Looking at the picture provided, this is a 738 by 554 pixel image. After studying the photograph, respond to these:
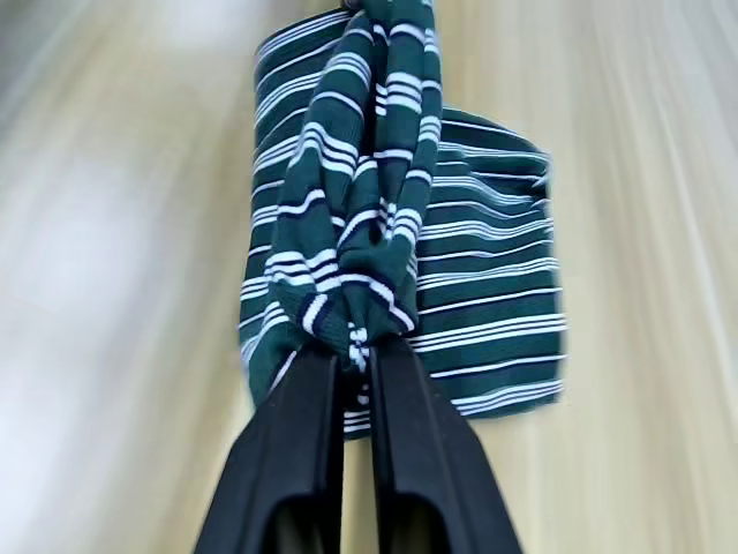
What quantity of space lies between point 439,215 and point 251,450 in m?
0.153

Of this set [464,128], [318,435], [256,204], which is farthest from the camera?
[464,128]

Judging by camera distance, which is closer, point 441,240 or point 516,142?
point 441,240

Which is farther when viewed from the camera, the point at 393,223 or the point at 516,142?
the point at 516,142

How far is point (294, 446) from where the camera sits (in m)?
0.060

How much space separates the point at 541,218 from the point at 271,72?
0.581ft

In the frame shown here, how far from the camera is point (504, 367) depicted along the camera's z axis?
167mm

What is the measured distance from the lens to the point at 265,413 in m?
0.065

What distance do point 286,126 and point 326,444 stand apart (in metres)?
0.151

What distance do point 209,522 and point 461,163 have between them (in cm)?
20.6

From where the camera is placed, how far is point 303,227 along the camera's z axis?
98mm

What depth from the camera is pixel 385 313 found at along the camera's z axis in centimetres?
9.1

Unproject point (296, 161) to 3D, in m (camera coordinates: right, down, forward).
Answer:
(-0.022, -0.042, 0.107)

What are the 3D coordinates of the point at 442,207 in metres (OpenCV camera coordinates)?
(0.039, -0.048, 0.186)

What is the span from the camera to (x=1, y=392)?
129 mm

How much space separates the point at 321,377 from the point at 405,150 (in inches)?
3.30

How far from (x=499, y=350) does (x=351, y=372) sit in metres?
0.111

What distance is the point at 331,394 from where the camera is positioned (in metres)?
0.068

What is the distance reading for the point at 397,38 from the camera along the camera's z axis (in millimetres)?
129

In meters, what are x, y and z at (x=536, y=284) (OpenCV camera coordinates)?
(0.092, -0.007, 0.192)

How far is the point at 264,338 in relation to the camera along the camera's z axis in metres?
0.100

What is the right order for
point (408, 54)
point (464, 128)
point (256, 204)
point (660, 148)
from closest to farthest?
point (408, 54) → point (256, 204) → point (464, 128) → point (660, 148)

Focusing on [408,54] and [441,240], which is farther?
[441,240]
